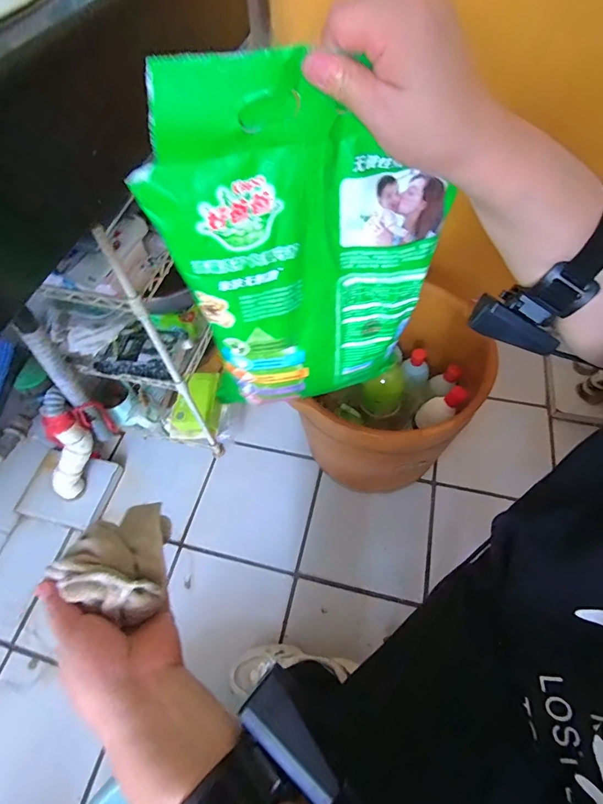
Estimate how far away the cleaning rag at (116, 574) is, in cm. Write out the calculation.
Opposite edges: (132, 506), (131, 629)
Real span ~ 9.8 cm
Span in the image = sqrt((132 - 131)**2 + (629 - 506)**2) = 123 px
Focal length ~ 400 px
Depth = focal length * real span / span in the image = 400 * 9.8 / 123 = 31.9 cm
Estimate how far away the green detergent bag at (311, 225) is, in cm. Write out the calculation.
Opposite edges: (290, 45), (290, 398)
Real span ~ 32.2 cm
Span in the image = 398 - 45 = 353 px
Depth = focal length * real span / span in the image = 400 * 32.2 / 353 = 36.5 cm
